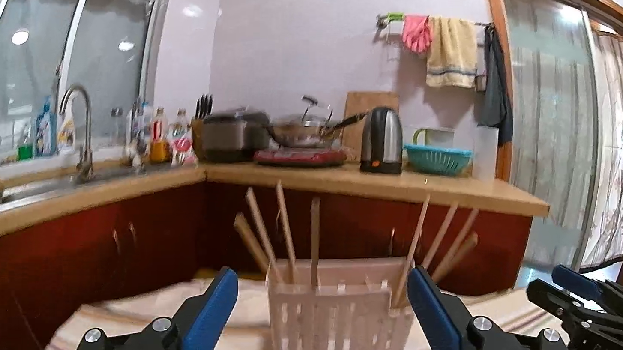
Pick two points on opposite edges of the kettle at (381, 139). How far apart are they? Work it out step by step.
Physical size ~ 14.2 cm
Edge pixels: (361, 138), (403, 141)
Size in pixels = sqrt((403 - 361)**2 + (141 - 138)**2) = 42 px
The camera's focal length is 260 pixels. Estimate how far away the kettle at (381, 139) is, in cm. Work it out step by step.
Depth = focal length * physical size / size in pixels = 260 * 14.2 / 42 = 87.9 cm
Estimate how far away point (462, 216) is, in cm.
63.4
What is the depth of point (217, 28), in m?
1.428
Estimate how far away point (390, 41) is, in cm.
110.0
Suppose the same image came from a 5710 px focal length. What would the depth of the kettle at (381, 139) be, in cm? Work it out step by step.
Depth = focal length * physical size / size in pixels = 5710 * 14.2 / 42 = 1930.5 cm
